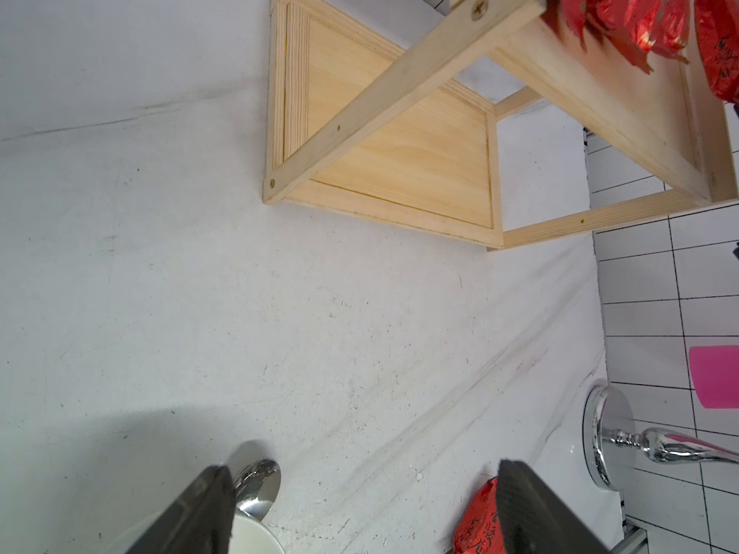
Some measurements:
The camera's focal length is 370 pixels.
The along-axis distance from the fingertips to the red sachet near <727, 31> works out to 19 centimeters.
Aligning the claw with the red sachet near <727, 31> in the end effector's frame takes 22 centimeters right and 11 centimeters up.
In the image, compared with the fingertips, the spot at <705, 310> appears higher.
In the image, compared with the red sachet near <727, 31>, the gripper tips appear lower.
